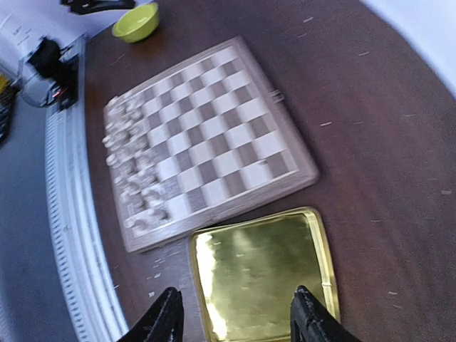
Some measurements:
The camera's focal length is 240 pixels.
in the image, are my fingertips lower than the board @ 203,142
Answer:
Yes
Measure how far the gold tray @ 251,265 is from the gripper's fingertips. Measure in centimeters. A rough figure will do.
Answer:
Around 22 cm
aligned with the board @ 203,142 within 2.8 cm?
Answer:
No
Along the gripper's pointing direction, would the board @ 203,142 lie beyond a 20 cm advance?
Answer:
Yes
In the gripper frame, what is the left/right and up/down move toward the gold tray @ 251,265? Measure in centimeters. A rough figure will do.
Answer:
Right by 2 cm and down by 15 cm
